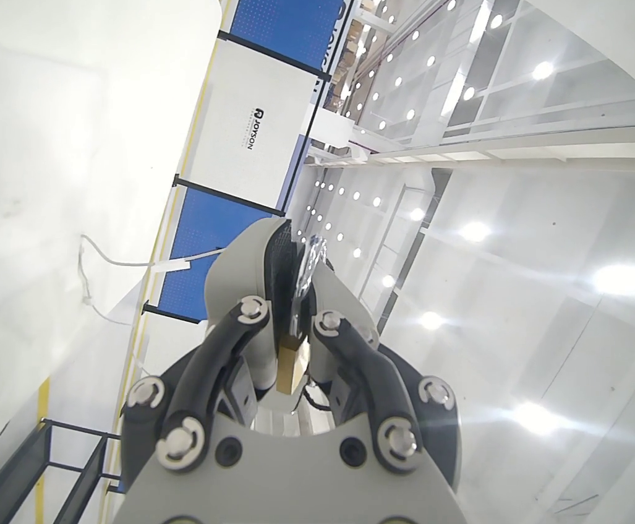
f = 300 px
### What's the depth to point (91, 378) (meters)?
Somewhere near 2.554 m.

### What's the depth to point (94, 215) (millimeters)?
The depth is 329 mm.

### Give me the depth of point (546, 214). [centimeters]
Maybe 602.3 cm.

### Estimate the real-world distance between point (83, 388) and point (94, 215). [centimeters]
That's roughly 300.2 cm.

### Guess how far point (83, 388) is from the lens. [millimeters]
The camera is 2434 mm from point (83, 388).

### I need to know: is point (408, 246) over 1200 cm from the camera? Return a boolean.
False

